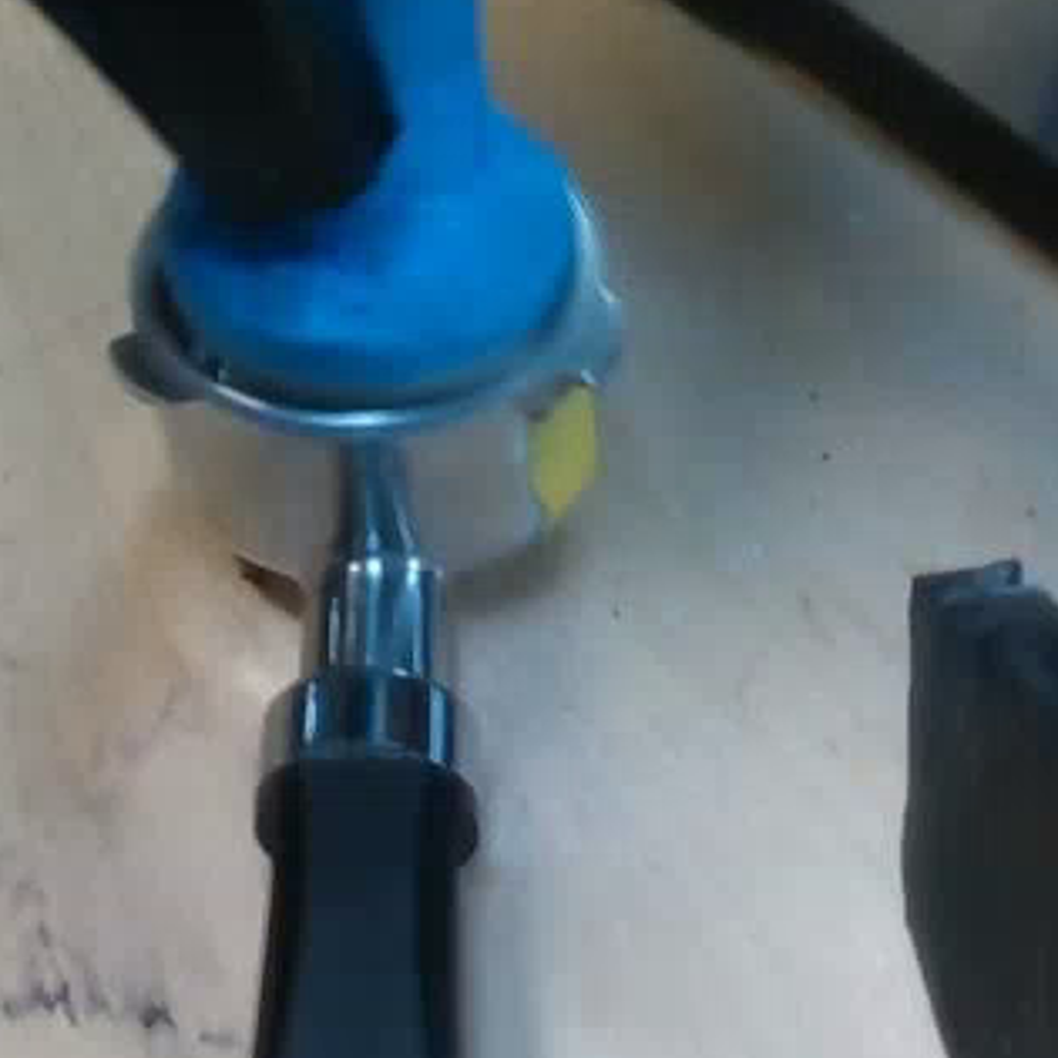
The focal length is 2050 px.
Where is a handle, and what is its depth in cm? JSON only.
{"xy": [371, 838], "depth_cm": 22.2}
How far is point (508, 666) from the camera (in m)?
0.263
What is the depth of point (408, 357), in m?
0.232
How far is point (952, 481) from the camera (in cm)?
28.0
